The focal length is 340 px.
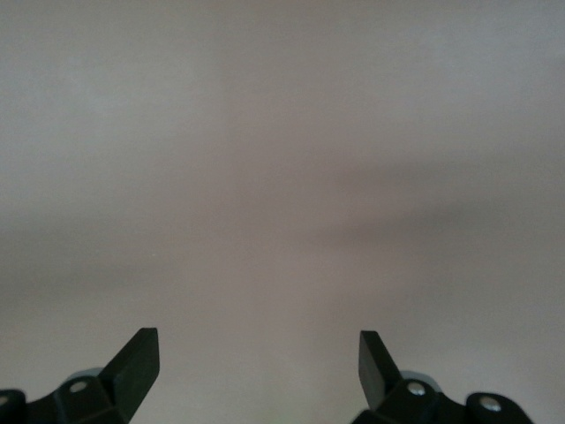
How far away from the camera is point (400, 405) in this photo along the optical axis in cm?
9.7

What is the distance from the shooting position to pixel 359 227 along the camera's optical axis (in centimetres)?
52.4

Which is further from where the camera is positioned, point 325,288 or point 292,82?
point 325,288

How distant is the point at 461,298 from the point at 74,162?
63.3 centimetres

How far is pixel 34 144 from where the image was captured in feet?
1.550

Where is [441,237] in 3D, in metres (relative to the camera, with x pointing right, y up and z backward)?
(0.246, -0.037, -0.533)

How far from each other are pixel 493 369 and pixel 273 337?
0.399 m

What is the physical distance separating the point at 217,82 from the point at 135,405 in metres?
0.421

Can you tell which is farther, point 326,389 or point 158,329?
point 326,389

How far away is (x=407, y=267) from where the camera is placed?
1.784 ft

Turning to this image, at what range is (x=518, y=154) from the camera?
0.505 m

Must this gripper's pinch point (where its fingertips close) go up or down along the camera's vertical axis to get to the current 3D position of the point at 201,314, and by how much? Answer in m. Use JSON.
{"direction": "down", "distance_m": 0.102}

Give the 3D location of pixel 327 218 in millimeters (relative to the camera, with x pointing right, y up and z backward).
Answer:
(65, -8, -518)

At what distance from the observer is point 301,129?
48.4 centimetres

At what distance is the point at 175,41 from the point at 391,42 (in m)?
0.289

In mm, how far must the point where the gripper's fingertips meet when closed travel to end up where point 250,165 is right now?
356

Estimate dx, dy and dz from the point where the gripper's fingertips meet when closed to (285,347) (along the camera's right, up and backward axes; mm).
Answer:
(12, -165, -408)

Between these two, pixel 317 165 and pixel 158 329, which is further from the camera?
pixel 158 329

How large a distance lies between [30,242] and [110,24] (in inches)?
13.19

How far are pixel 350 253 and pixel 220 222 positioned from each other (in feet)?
0.674

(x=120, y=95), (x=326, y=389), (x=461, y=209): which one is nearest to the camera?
(x=120, y=95)

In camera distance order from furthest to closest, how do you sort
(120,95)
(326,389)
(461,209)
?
(326,389) → (461,209) → (120,95)

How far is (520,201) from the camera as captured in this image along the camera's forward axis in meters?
0.524

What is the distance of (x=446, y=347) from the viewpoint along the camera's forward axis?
585 millimetres

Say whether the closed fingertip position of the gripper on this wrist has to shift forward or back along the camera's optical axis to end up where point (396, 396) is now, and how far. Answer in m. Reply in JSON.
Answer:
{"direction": "back", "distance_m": 0.063}

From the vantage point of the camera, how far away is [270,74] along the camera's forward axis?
46.3cm

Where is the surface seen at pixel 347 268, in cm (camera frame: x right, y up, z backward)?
(9.9, -8.8, -54.0)
